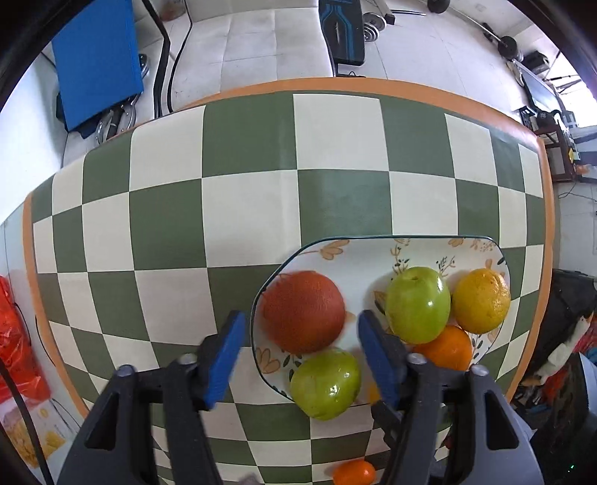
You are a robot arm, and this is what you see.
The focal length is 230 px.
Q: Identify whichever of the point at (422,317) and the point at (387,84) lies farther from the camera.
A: The point at (387,84).
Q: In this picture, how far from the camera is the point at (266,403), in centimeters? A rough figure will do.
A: Approx. 21cm.
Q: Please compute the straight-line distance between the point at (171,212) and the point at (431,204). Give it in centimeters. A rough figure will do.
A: Approx. 24cm.
